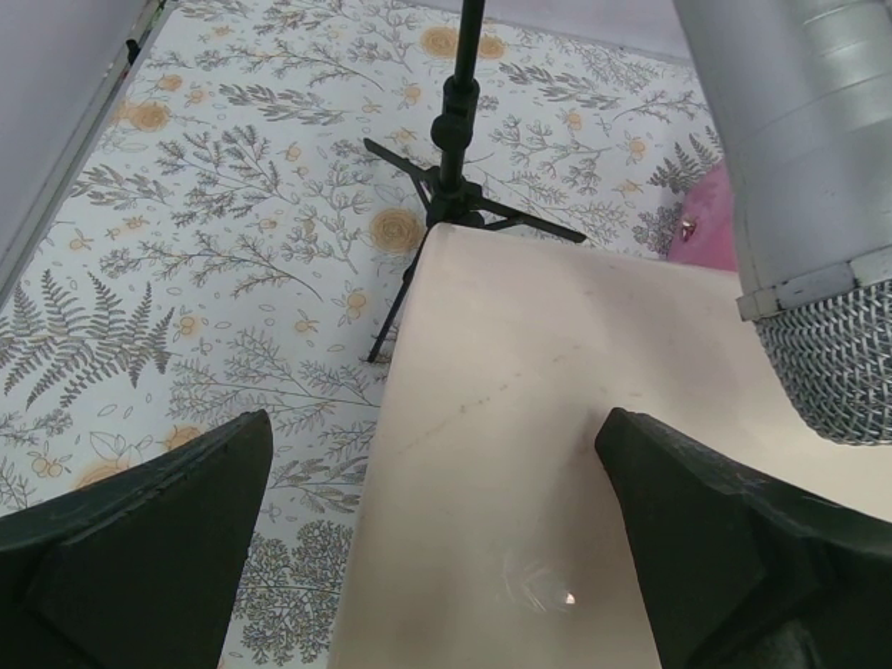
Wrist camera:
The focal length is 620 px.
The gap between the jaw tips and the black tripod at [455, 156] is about 9.8 inches.
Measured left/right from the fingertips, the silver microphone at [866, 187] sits 2.9 inches right.
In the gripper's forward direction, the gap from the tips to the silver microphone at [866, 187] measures 0.2 inches.
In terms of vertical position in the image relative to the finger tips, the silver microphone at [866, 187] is further up.
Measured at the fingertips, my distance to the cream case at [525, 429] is 0.9 inches.
